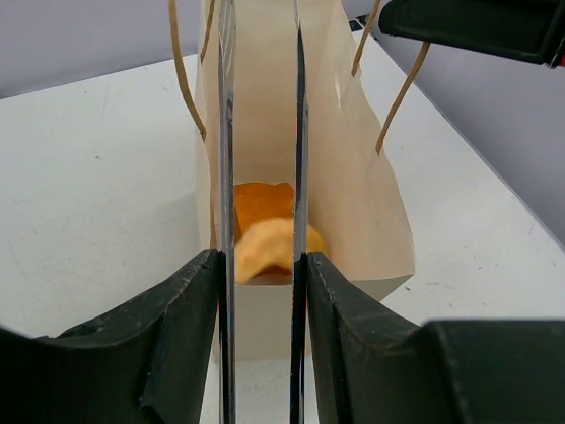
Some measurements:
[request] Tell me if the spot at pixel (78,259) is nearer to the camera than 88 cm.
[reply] yes
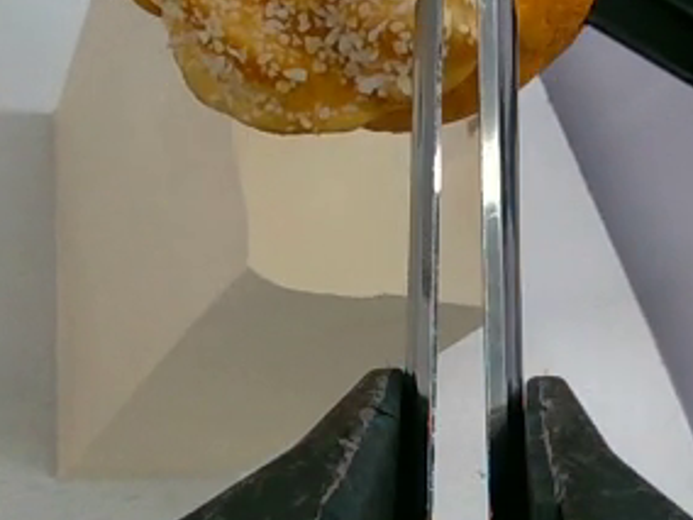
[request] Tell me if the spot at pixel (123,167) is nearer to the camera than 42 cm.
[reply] no
